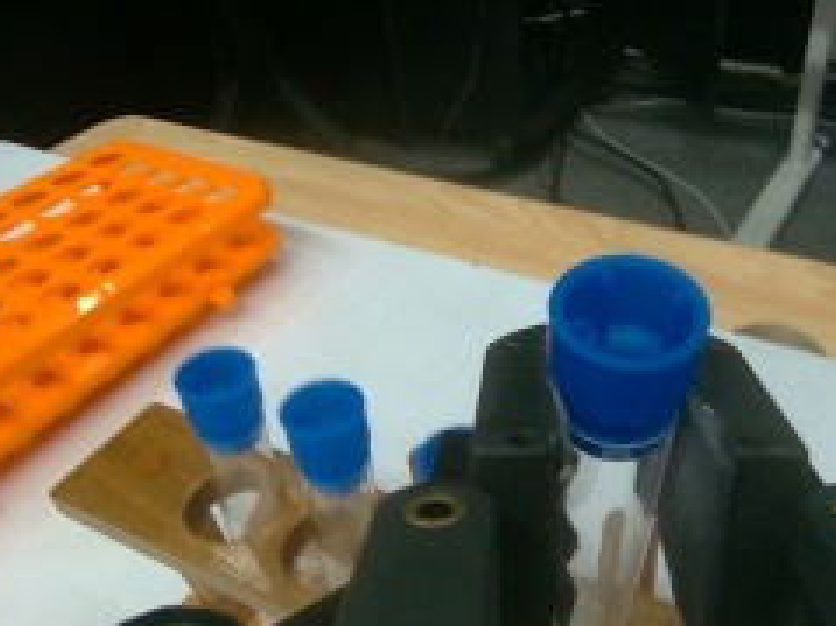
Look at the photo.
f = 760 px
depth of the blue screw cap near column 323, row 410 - 14.4cm
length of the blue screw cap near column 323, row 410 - 2.1cm
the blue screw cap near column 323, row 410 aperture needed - 1.5cm
